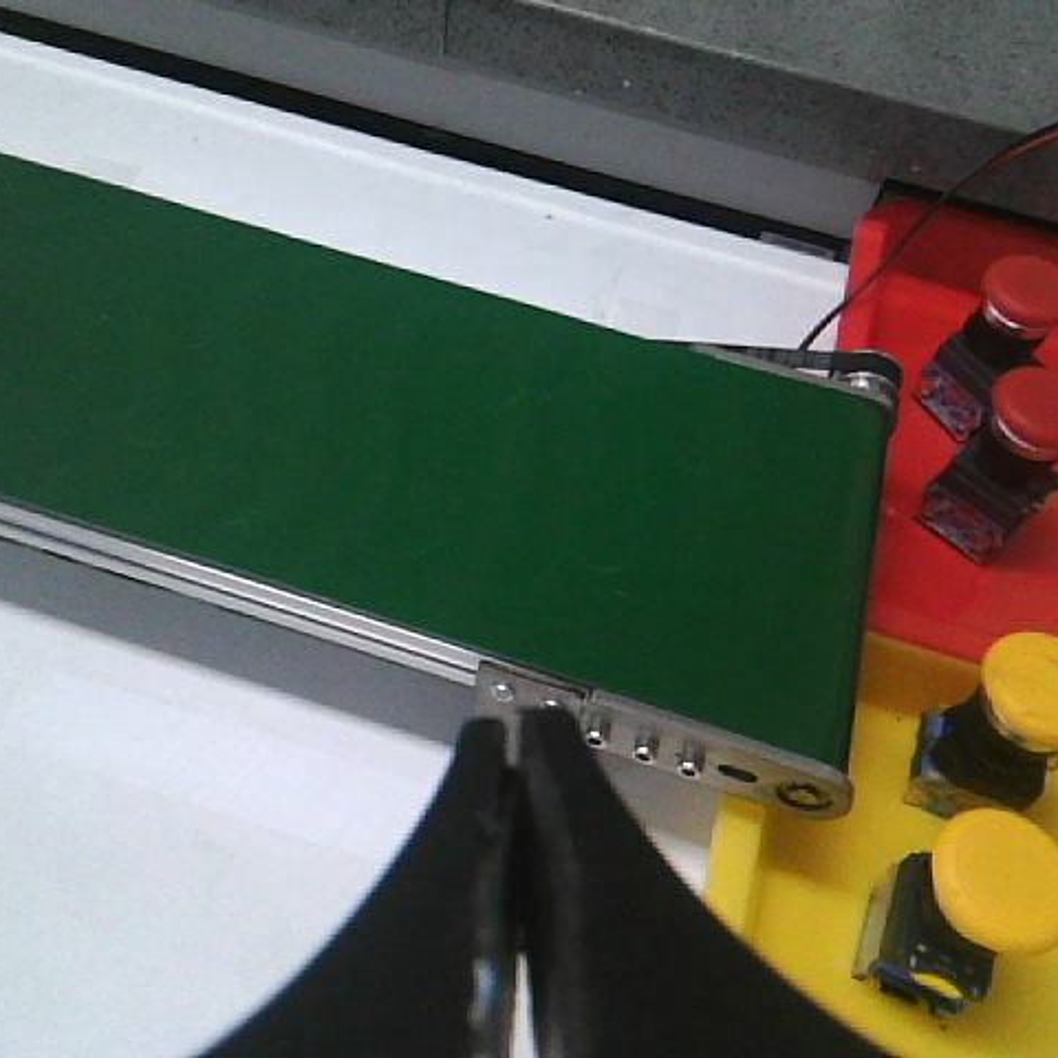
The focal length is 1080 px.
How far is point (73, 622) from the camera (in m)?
0.393
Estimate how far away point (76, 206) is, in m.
0.420
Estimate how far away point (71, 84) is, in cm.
58.3
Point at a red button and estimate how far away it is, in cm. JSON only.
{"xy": [1032, 292], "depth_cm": 42.8}
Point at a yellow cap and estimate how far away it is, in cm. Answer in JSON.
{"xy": [1003, 880], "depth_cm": 28.6}
